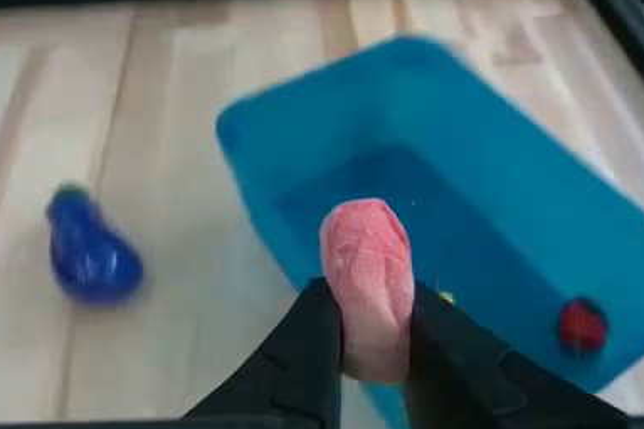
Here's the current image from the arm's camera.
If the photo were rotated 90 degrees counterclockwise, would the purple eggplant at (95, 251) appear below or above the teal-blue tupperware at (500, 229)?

below

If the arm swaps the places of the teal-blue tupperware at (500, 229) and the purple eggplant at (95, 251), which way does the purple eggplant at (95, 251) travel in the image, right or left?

right

